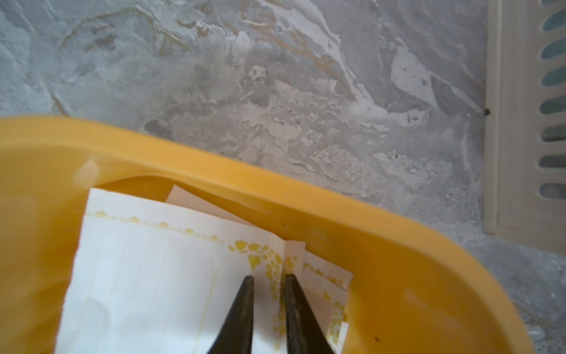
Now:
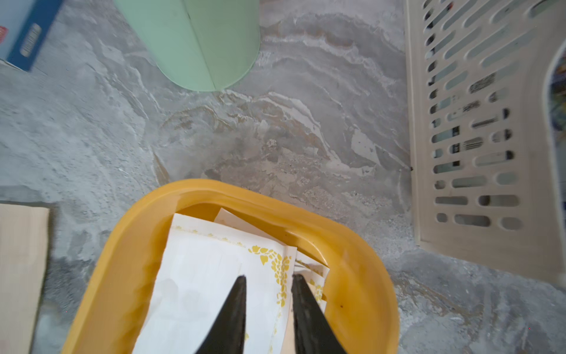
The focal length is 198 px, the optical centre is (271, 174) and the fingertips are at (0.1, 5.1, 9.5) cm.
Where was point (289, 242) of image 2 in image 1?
[292, 236]
